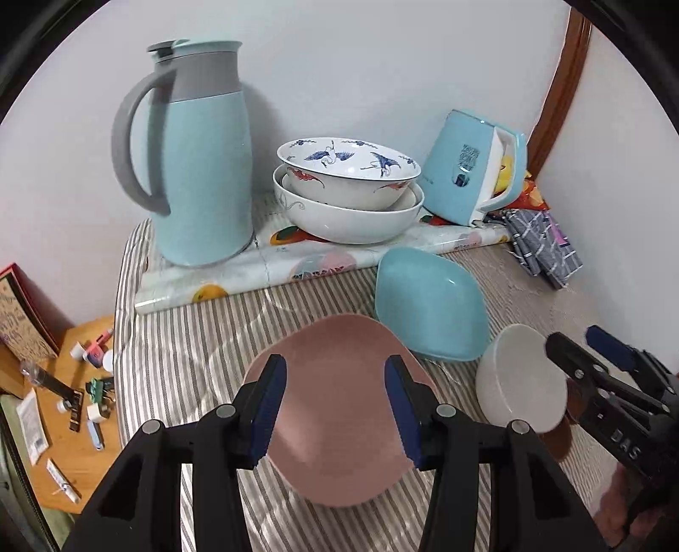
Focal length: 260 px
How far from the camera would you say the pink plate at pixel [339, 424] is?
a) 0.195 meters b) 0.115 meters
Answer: a)
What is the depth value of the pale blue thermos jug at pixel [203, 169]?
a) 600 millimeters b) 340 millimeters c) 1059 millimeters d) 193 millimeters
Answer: d)
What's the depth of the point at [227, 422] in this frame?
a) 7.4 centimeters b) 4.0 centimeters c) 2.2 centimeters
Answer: a)
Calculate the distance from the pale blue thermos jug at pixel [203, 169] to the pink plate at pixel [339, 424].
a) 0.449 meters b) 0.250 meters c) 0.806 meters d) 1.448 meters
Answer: b)
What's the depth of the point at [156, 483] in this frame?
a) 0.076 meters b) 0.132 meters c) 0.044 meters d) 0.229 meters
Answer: c)
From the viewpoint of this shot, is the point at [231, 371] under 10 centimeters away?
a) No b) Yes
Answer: a)
